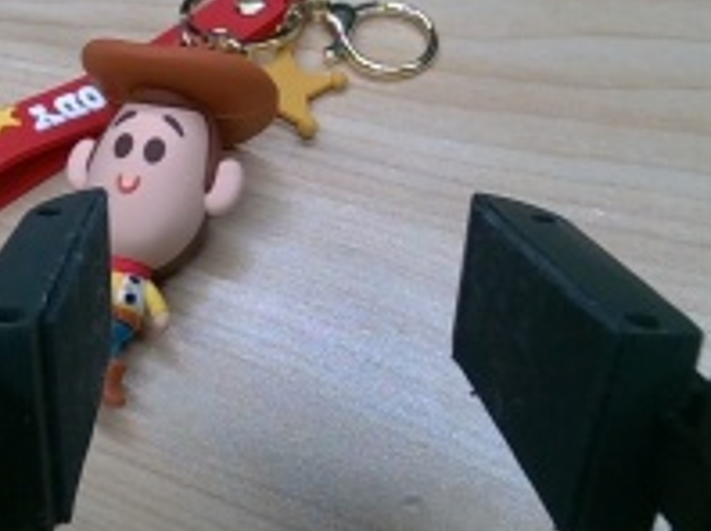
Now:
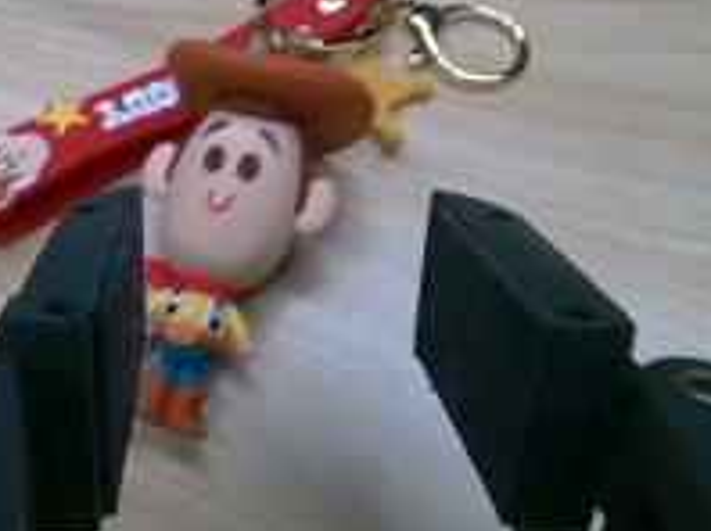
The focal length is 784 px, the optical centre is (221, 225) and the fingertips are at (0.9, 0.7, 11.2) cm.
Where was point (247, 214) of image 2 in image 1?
[155, 195]
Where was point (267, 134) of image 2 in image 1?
[172, 120]
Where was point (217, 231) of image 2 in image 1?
[128, 212]
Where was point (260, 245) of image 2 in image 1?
[170, 225]
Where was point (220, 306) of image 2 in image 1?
[135, 282]
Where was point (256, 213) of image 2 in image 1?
[164, 194]
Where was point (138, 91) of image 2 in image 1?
[69, 95]
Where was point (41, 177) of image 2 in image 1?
out of view
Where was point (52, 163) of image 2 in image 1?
out of view
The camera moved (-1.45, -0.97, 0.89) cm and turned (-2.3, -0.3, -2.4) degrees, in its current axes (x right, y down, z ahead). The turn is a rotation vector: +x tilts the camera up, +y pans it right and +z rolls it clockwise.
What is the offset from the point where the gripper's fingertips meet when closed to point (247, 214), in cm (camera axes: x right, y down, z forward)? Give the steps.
In image 1: (155, 195)
Lens distortion: small
Without the rotation = (155, 195) rotated by (2.3, 0.3, 2.4) degrees = (161, 161)
Parallax in x = 161 − 247 = -86 px
Pixels from centre = 161 − 221 = -60 px
Depth = (focal length × move right − pixels from centre × move ahead) ÷ parallax = (784 × (-1.45) − (-60) × 0.89) ÷ (-86) = (-1136.8 − (-53.4)) ÷ (-86) = -1083.4 ÷ (-86) = 12.6 cm
Right of the camera = (x − centre x) × depth ÷ focal length = (247 − 221) × 12.6 ÷ 784 = 0.4 cm
Down from the camera = (y − centre y) × depth ÷ focal length = (214 − 225) × 12.6 ÷ 784 = -0.2 cm
From the fingertips = (right, down, depth) − fingertips = (0.4, -0.2, 12.6) − (0.9, 0.7, 11.2) = (-0.5, -0.9, 1.4) cm
If I closed now, would that point be between the fingertips? no
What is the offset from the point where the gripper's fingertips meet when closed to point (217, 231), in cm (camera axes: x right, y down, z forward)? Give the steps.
In image 1: (128, 212)
Lens distortion: small
Without the rotation = (128, 212) rotated by (2.3, 0.3, 2.4) degrees = (133, 177)
Parallax in x = 133 − 217 = -84 px
Pixels from centre = 133 − 221 = -88 px
Depth = (focal length × move right − pixels from centre × move ahead) ÷ parallax = (784 × (-1.45) − (-88) × 0.89) ÷ (-84) = (-1136.8 − (-78.32)) ÷ (-84) = -1058.48 ÷ (-84) = 12.6 cm
Right of the camera = (x − centre x) × depth ÷ focal length = (217 − 221) × 12.6 ÷ 784 = -0.1 cm
Down from the camera = (y − centre y) × depth ÷ focal length = (231 − 225) × 12.6 ÷ 784 = 0.1 cm
From the fingertips = (right, down, depth) − fingertips = (-0.1, 0.1, 12.6) − (0.9, 0.7, 11.2) = (-1.0, -0.6, 1.4) cm
If I closed now, would that point be between the fingertips? maybe
